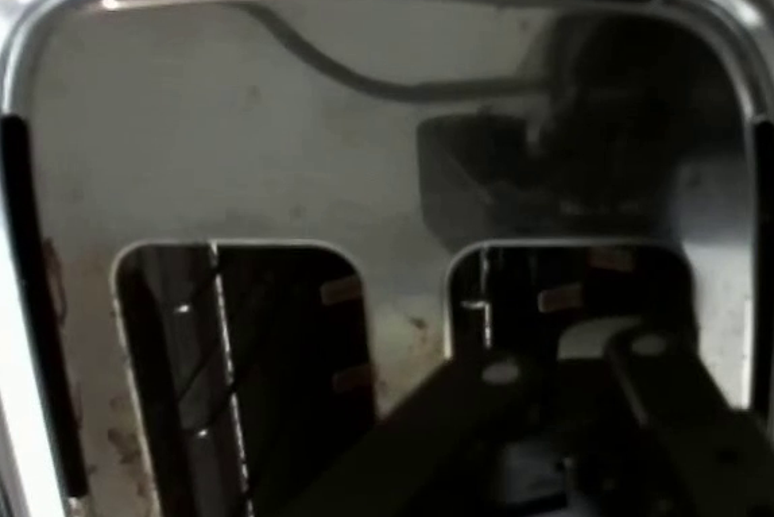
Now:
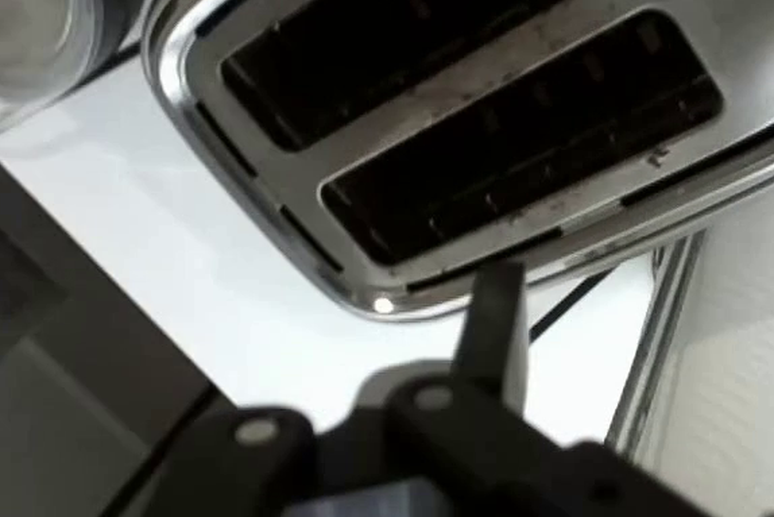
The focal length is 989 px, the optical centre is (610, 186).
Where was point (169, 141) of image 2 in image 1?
hidden
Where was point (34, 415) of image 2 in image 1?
out of view
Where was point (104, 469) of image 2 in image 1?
out of view
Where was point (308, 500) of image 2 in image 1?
on the gripper
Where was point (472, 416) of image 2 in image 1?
on the gripper
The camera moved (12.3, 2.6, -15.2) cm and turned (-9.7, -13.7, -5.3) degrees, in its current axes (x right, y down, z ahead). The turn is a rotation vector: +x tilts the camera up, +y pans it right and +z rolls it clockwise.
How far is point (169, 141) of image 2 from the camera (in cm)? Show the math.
Same point in image 1: hidden, so can't triangulate
Depth by eye ≈ 58.1 cm
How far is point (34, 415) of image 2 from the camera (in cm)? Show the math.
Same point in image 1: out of view, so can't triangulate
Depth by eye ≈ 183.7 cm
